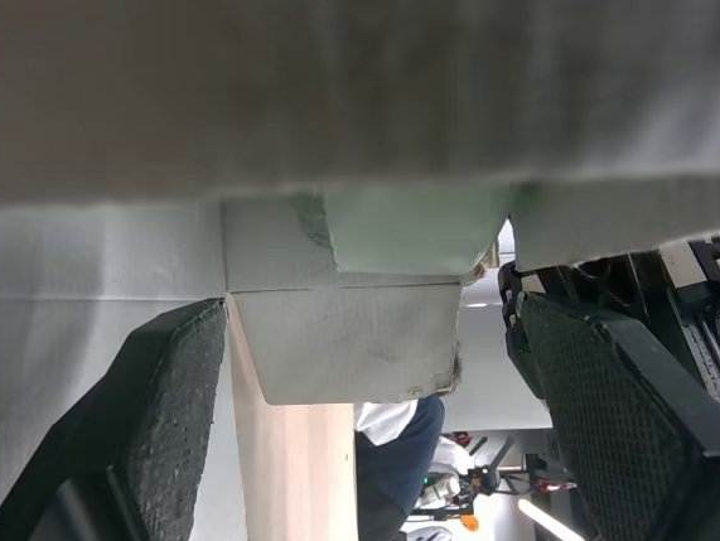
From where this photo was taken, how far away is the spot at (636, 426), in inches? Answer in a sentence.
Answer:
The camera is 2.6 inches from the spot at (636, 426).
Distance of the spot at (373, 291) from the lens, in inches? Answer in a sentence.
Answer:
It's roughly 7.1 inches from the lens.
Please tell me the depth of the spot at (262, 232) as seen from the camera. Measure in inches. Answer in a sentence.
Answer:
It's about 6.9 inches away.
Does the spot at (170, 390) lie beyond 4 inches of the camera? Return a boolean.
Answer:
false
